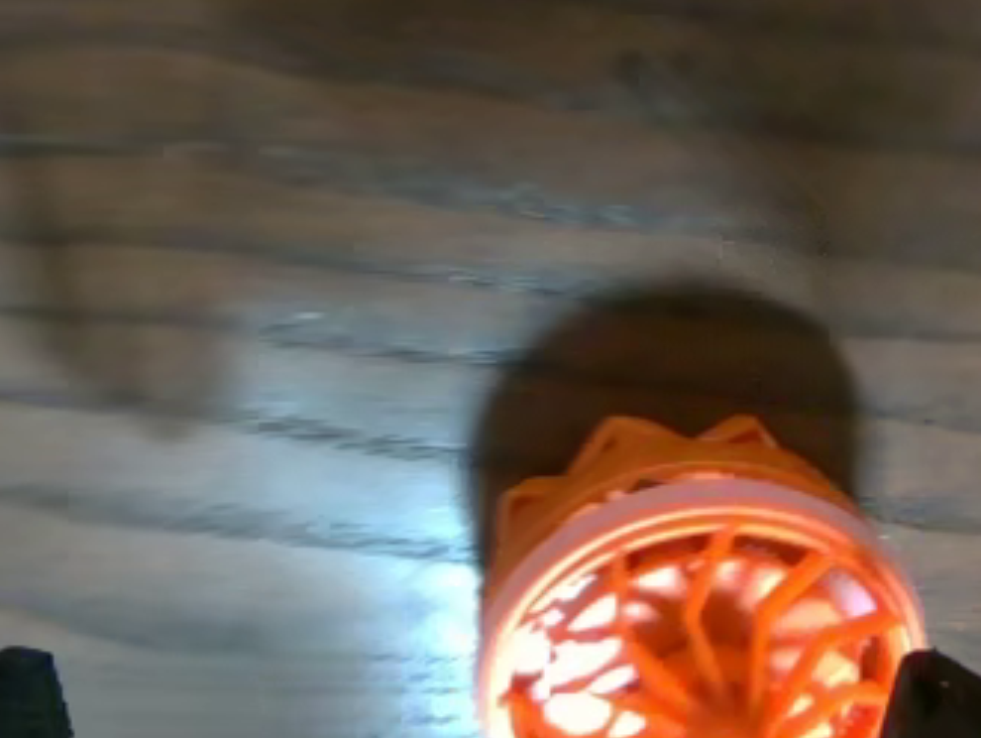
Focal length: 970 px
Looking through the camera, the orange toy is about 4 inches away.
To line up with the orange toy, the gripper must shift right.
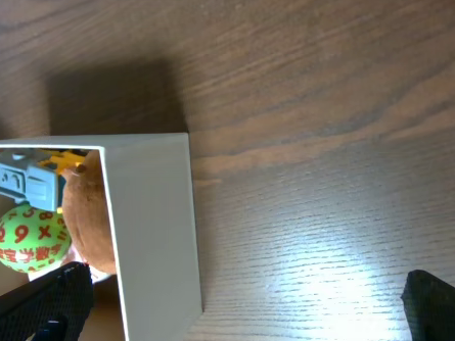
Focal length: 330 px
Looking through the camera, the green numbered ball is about 11 inches away.
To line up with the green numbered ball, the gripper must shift left.
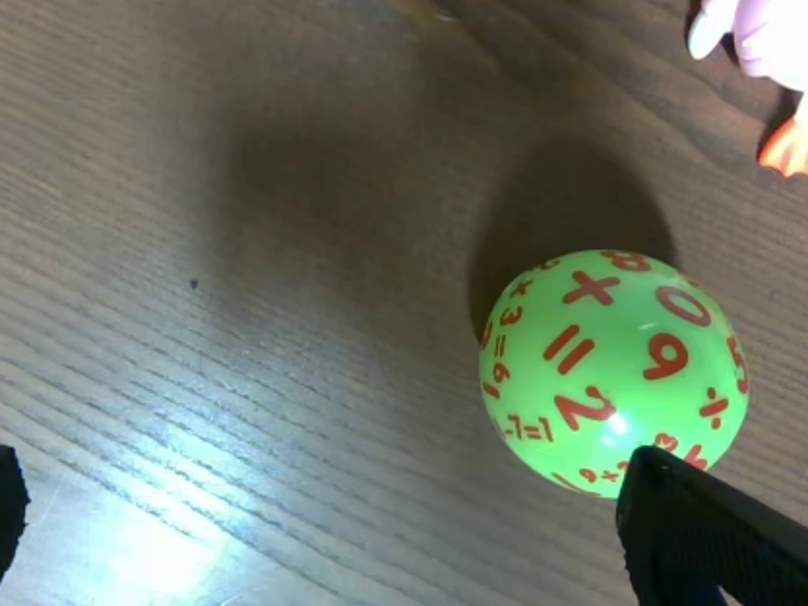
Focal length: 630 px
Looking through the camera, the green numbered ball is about 6 inches away.
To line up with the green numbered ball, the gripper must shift right.
